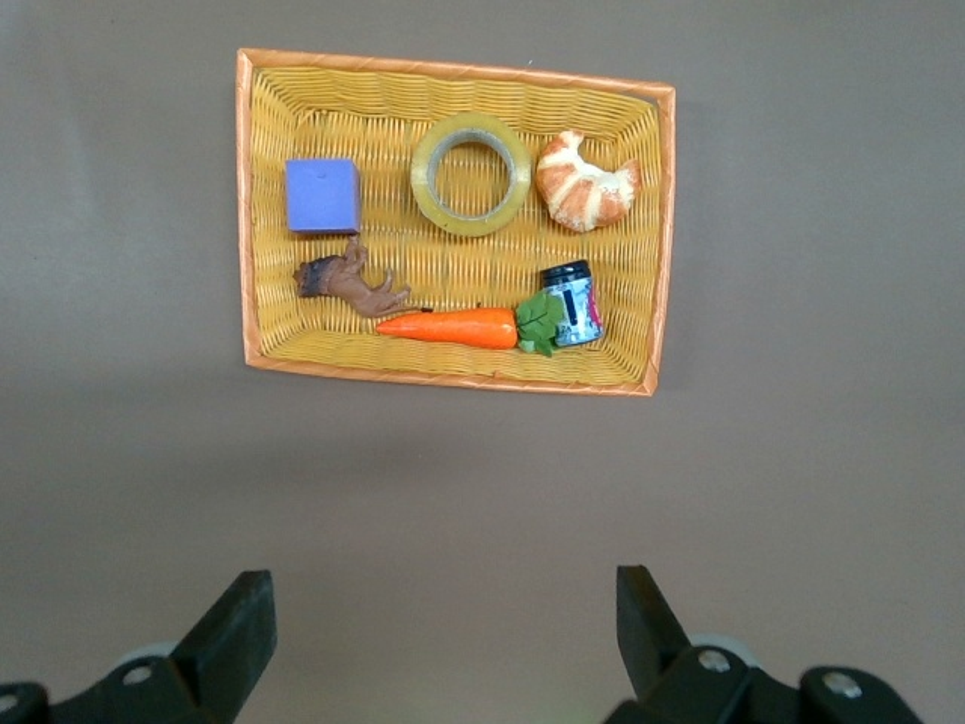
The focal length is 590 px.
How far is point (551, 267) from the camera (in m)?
0.60
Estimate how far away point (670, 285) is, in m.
0.61
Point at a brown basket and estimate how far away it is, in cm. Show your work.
Location: (306, 106)
Edges: (240, 209), (672, 240)
Size in pixels = sqrt((672 - 240)^2 + (240 - 209)^2) = 433 px
Real size: about 39.3 cm
Depth = focal length * real size / size in pixels = 590 * 39.3 / 433 = 53.5 cm
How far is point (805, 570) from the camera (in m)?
0.66
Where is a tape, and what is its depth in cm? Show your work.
Location: (460, 128)
Edges: (434, 222), (507, 125)
Size in pixels = sqrt((507 - 434)^2 + (222 - 125)^2) = 121 px
Real size: about 11.2 cm
Depth = focal length * real size / size in pixels = 590 * 11.2 / 121 = 54.6 cm
